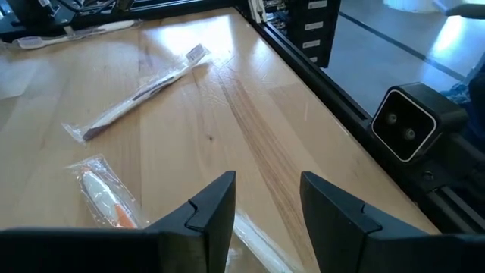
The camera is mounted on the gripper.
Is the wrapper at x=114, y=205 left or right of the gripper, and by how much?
Estimate: 10.4 cm to the left.

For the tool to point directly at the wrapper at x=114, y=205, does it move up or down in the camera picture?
Down from the camera's view.

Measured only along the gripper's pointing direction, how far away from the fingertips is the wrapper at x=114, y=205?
5.1 cm from the fingertips.

